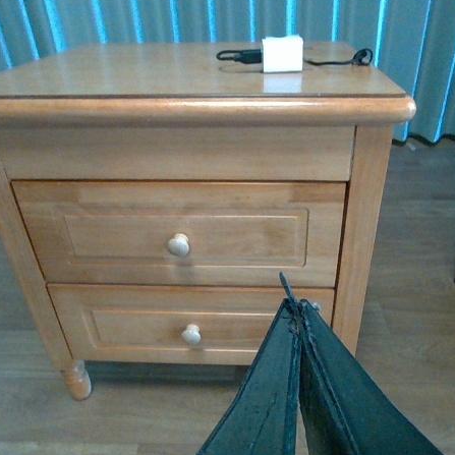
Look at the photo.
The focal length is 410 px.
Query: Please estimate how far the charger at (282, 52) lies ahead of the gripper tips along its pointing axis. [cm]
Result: Roughly 42.7 cm.
